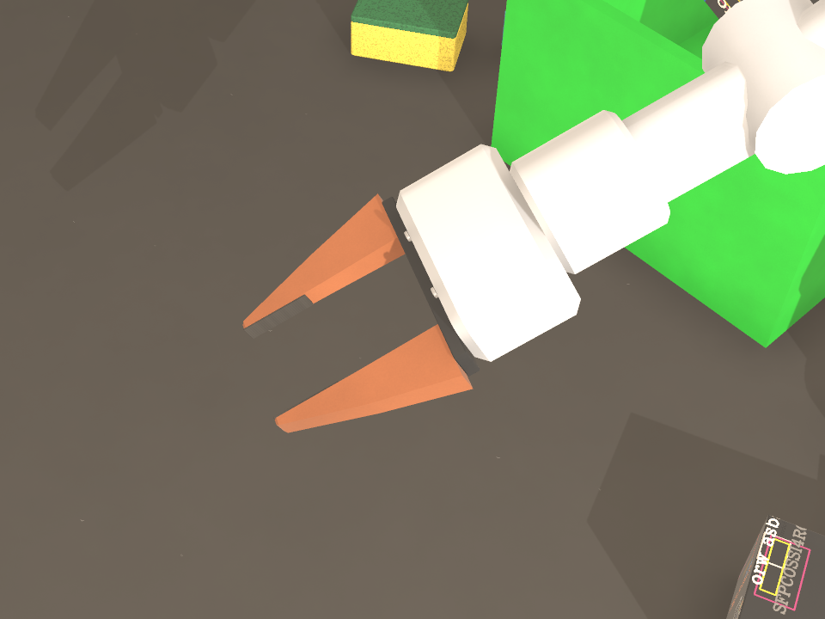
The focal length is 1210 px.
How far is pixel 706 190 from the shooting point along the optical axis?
2.546ft

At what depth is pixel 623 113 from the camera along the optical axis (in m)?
0.80

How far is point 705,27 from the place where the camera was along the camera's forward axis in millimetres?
1041

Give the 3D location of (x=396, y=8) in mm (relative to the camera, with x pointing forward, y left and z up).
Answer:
(983, 13, 245)

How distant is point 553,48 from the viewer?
0.82 m

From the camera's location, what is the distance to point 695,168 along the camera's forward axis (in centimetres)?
50.7

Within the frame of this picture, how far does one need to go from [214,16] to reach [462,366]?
2.038 feet

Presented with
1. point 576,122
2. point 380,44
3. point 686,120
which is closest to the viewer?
point 686,120

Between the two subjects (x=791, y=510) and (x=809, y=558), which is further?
(x=791, y=510)

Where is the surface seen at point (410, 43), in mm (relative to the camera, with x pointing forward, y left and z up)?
(980, 2, 216)

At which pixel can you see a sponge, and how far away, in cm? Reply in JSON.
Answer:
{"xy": [410, 31], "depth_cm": 97.1}

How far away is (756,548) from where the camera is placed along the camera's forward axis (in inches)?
25.34

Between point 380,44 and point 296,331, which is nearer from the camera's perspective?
point 296,331

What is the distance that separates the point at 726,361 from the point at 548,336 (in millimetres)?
118

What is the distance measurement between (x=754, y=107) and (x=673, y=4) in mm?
514

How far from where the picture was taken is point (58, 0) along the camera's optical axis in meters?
1.04

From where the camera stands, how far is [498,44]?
102.1 centimetres

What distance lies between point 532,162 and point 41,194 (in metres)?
0.49
